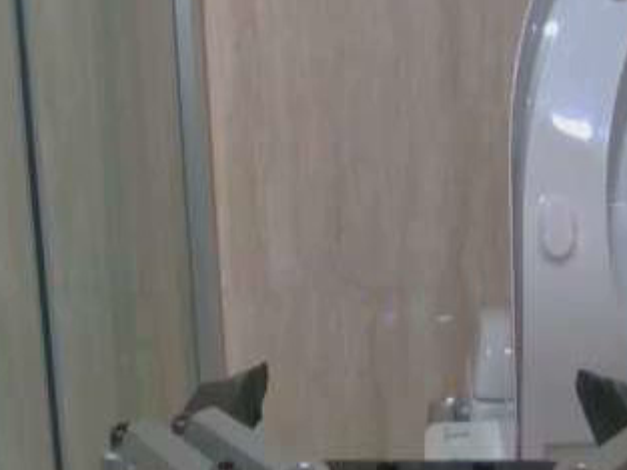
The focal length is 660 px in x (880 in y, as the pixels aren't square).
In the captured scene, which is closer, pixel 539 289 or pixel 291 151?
pixel 539 289

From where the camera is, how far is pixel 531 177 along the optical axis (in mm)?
590

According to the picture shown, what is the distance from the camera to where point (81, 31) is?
721 mm

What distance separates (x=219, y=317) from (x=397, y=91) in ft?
1.207

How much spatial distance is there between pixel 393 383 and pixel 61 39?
57.0cm

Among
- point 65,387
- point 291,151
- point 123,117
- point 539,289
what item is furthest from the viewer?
point 291,151

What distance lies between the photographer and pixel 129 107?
2.749 feet

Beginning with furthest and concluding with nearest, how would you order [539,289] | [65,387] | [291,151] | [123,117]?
[291,151], [123,117], [65,387], [539,289]

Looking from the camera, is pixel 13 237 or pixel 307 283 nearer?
pixel 13 237

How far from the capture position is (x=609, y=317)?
56.5 centimetres

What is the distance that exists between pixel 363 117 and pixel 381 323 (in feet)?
0.756

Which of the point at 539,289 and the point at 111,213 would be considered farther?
the point at 111,213

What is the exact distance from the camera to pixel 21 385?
0.618 m

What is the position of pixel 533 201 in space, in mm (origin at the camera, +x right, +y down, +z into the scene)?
(207, -23, 587)

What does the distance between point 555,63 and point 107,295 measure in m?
0.528

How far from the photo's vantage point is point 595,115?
58.5 cm

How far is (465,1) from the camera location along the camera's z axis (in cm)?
88.8

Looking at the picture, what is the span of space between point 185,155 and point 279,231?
0.156m

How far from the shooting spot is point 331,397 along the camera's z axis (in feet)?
3.269

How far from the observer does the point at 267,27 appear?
0.943m

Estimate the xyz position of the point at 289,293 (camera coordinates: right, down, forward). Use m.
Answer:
(-0.030, 0.064, 0.990)

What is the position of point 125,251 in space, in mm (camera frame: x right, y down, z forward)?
(-222, 13, 829)

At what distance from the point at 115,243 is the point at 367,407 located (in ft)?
1.346
